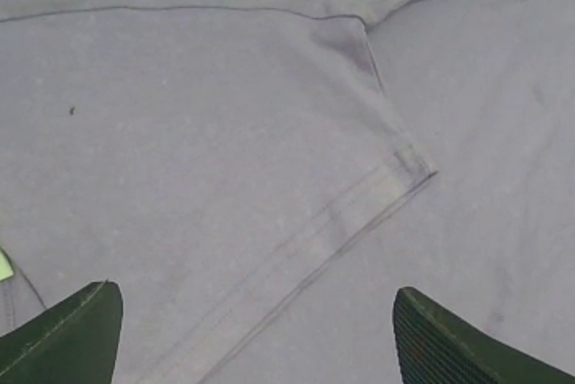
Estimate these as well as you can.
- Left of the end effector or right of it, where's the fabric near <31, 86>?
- Left.
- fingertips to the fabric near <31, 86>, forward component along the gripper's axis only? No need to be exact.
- 14 cm.
